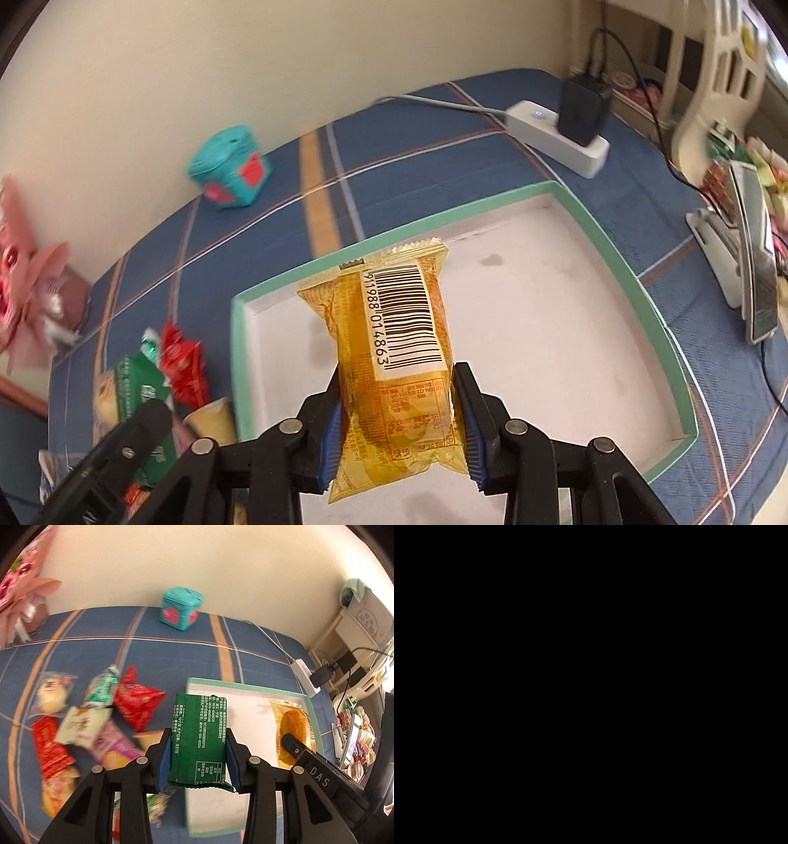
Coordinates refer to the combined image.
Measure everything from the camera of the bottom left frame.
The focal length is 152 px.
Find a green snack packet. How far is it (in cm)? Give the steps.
Location: (199, 736)
Edges: (172, 738), (225, 743)
Size in the image = sqrt((225 - 172)^2 + (743 - 738)^2) = 53 px
True size ≈ 3.8 cm
Depth = focal length * true size / size in the image = 152 * 3.8 / 53 = 10.9 cm
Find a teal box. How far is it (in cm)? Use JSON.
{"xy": [181, 608], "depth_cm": 28.1}
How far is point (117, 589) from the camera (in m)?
0.30
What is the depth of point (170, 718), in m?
0.22
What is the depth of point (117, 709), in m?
0.21
